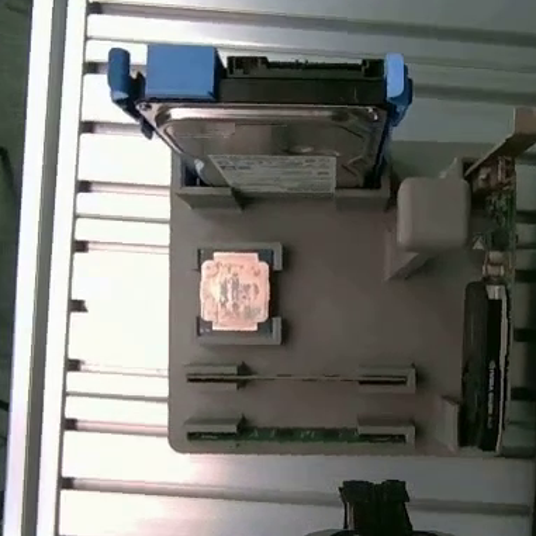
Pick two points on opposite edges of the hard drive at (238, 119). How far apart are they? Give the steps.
True size ≈ 10.9 cm
Endpoints: (132, 115), (393, 127)
Size in pixels = √((393 - 132)² + (127 - 115)²) = 261 px
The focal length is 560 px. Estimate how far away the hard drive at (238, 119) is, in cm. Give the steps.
Distance = focal length · true size / size in pixels = 560 · 10.9 / 261 = 23.4 cm
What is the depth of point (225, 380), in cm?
33.9
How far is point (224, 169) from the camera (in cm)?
28.7
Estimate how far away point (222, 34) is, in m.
0.368
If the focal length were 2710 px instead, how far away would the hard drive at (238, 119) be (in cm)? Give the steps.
Distance = focal length · true size / size in pixels = 2710 · 10.9 / 261 = 113.2 cm
